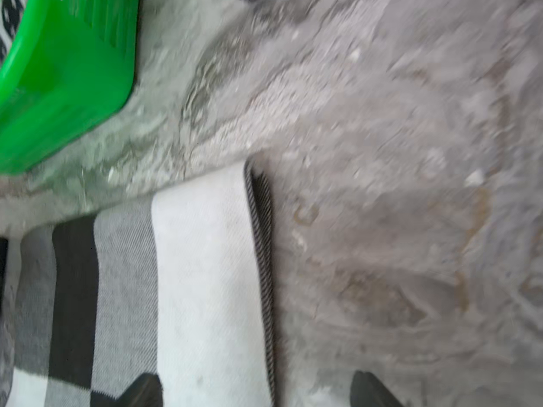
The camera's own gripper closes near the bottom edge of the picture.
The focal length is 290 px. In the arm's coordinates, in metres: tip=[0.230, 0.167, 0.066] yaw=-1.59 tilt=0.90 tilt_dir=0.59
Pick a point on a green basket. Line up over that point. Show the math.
Green basket: at (63, 82)
Going straight down, the gripper lands at: (331, 360)
Error right in the image ≈ -0.196 m
Error up in the image ≈ 0.188 m
Image right, in the arm's axes = (cos(yaw), sin(yaw)) = (cos(-1.59), sin(-1.59)) = (-0.019, -1.000)
Image up, in the arm's axes = (-sin(yaw), cos(yaw)) = (1.000, -0.019)
Move = error right * image right + error up * image up = -0.196 * (-0.019, -1.000) + 0.188 * (1.000, -0.019) = (0.192, 0.192) m
New position = tip + move = (0.230, 0.167) + (0.192, 0.192) = (0.422, 0.359) m
Distance to move = sqrt(0.192^2 + 0.192^2) = 0.272 m
Lined up before the move (within 0.02 m)? 0.272 >= 0.02, so no
